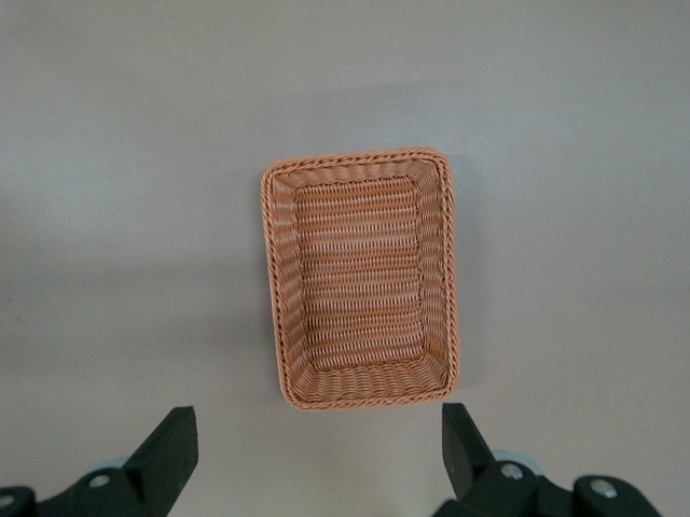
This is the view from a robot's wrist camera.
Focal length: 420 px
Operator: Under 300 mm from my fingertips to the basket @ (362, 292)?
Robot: no
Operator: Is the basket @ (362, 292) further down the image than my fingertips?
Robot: no
